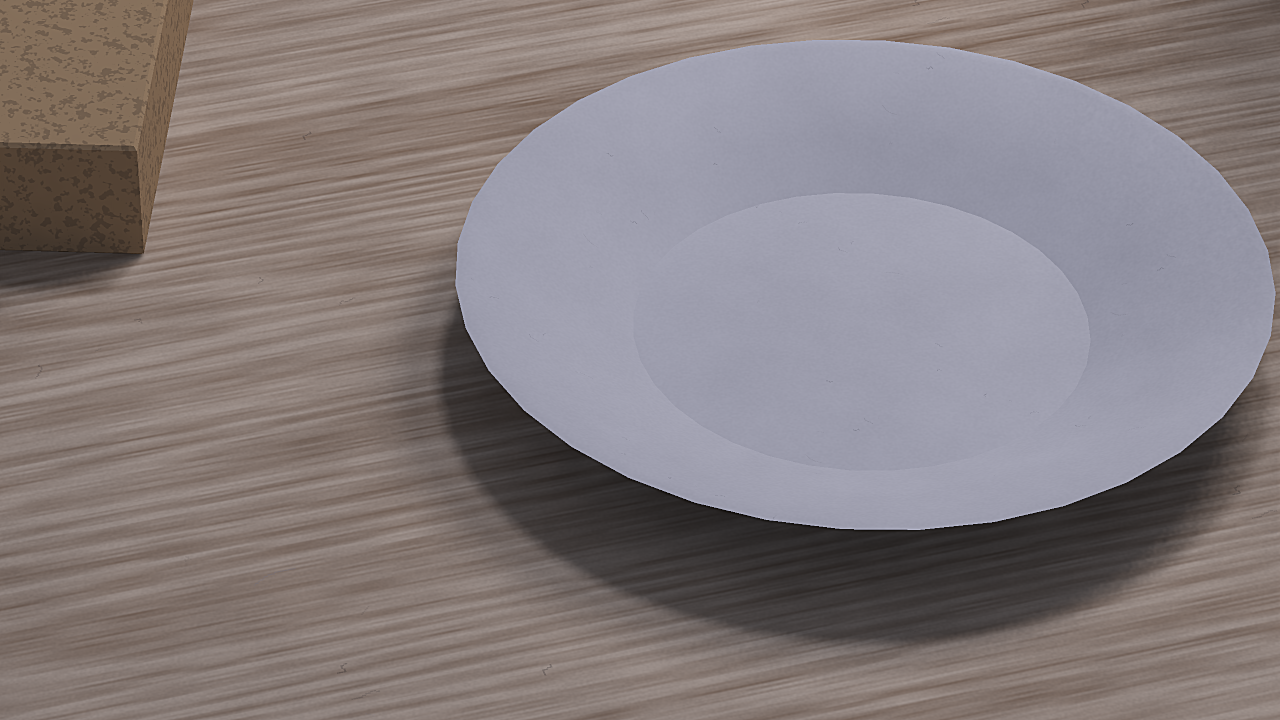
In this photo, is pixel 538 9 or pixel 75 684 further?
pixel 538 9

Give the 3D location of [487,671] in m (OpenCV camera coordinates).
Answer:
(-0.029, 0.059, 0.875)

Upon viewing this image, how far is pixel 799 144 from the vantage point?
99.7cm

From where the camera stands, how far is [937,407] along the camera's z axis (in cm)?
93.4

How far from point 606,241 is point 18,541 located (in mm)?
146

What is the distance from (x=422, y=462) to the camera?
92.4 centimetres

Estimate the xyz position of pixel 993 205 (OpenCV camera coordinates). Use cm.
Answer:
(7.6, -3.3, 98.7)

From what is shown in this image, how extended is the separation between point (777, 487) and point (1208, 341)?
0.099m

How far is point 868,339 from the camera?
0.951 metres

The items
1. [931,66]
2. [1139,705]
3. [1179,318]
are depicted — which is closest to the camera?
[1139,705]

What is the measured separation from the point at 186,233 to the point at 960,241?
165 mm

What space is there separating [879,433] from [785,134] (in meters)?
0.097

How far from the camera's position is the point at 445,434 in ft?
3.056

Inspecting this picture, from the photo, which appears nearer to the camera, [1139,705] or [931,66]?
[1139,705]

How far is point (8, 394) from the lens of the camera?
37.02 inches

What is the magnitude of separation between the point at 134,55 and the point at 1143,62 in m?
0.229

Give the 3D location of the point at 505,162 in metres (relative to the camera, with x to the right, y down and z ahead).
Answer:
(-0.028, -0.042, 0.974)

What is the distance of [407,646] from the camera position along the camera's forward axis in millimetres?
880

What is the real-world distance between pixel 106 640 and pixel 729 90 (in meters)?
0.205

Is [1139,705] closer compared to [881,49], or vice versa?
[1139,705]

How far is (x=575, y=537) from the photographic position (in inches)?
35.68

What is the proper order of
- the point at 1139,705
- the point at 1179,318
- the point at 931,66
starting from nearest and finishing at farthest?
the point at 1139,705, the point at 1179,318, the point at 931,66

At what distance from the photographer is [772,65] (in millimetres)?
1006
